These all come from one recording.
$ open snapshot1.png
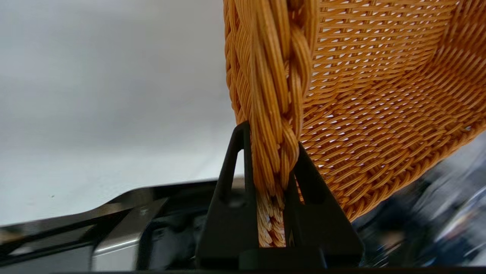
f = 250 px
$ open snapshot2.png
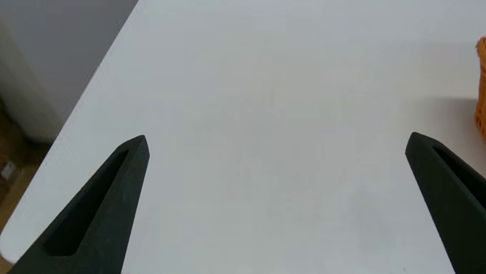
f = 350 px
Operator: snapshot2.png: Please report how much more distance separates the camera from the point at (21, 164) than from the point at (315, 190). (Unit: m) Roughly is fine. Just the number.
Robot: 0.93
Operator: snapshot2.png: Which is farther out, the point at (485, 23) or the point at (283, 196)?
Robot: point at (485, 23)
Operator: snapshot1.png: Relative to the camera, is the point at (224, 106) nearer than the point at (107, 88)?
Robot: no
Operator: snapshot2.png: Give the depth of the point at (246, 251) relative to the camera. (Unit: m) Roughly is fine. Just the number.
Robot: 0.30
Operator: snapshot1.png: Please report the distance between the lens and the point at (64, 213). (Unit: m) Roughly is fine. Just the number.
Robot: 0.24
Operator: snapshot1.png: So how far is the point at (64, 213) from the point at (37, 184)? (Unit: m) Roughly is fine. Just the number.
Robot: 0.04
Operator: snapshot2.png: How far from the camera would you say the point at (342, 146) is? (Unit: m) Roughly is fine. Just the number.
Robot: 0.39
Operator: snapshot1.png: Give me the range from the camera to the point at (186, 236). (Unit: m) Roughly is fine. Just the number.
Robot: 0.40
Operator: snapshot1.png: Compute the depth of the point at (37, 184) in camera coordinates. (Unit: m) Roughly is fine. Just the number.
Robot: 0.22
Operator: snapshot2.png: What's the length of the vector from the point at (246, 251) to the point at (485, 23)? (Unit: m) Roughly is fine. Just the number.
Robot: 0.57
